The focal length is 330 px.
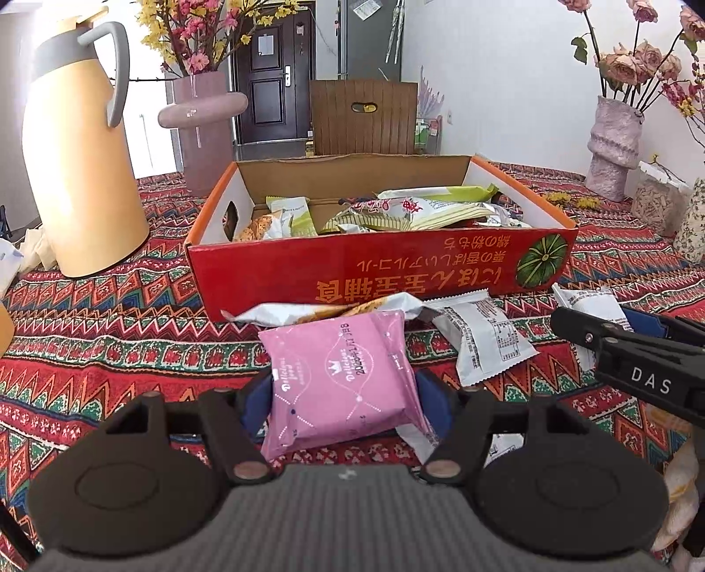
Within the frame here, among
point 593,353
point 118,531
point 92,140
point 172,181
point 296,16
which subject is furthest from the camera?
point 296,16

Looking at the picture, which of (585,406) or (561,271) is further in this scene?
(561,271)

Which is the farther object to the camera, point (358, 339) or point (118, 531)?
point (358, 339)

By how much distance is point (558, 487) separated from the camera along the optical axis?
0.150 ft

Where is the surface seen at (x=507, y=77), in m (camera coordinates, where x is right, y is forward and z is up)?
(0.684, 1.065, 0.927)

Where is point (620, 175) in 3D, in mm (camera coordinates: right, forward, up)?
(619, 521, 269)

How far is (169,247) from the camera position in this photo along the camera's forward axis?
1.120 ft

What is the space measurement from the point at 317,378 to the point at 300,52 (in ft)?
16.071

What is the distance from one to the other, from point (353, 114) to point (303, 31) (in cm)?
383.8

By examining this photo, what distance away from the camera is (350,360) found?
14.7cm

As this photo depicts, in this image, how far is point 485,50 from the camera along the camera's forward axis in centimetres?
115.9

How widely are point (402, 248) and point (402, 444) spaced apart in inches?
5.00

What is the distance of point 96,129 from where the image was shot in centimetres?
23.3

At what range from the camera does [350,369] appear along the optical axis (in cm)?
14.3

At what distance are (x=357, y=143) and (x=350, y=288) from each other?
104.1 cm

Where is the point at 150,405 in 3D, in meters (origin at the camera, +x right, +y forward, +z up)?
(-0.058, 0.079, -0.033)

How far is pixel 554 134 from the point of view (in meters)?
0.885

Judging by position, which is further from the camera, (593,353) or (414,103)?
(414,103)

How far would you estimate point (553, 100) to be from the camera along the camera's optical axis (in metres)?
0.841

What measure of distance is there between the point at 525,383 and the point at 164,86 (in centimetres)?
290.7

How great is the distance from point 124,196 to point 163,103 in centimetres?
254.3

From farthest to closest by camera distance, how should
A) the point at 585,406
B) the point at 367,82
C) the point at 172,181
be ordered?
the point at 367,82 > the point at 172,181 > the point at 585,406

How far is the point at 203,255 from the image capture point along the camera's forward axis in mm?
203
